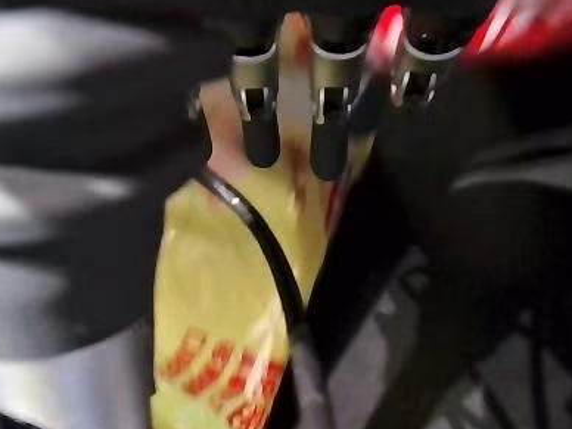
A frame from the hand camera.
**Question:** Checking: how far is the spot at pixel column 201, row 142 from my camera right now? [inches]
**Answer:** 2.6in

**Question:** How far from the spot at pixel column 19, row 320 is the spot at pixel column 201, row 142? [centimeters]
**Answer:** 3.4cm

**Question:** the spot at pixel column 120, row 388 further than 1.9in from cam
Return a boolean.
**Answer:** true

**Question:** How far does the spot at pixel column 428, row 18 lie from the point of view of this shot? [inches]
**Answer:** 4.0in

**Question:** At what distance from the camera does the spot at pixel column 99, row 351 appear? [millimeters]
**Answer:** 66mm

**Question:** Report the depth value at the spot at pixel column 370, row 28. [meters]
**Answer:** 0.126m

